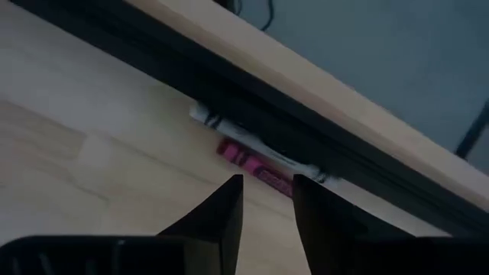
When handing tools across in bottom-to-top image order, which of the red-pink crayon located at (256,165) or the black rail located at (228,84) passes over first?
the red-pink crayon
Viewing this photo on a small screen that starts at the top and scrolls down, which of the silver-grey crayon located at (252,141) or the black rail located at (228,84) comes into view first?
the black rail
